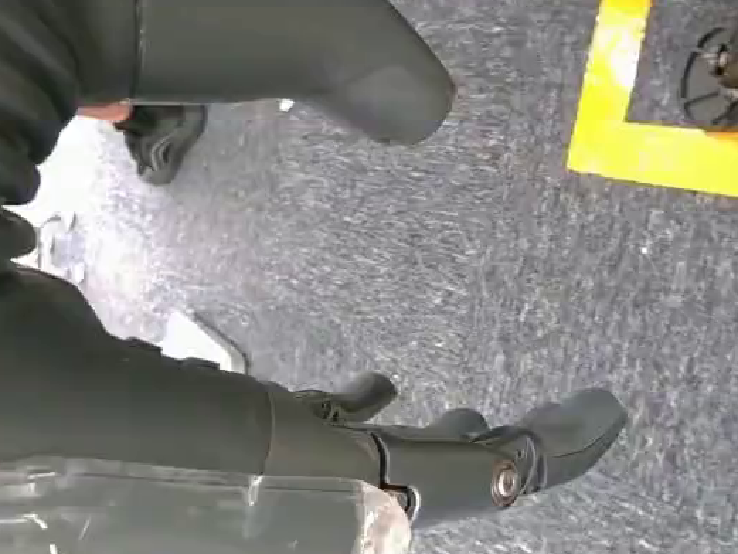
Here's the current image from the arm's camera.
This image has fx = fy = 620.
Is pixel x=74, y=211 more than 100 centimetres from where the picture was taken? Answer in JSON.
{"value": true}
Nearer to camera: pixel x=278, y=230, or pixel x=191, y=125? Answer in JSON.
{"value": "pixel x=278, y=230"}
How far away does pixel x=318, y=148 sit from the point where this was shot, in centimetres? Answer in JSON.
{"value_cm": 90.5}
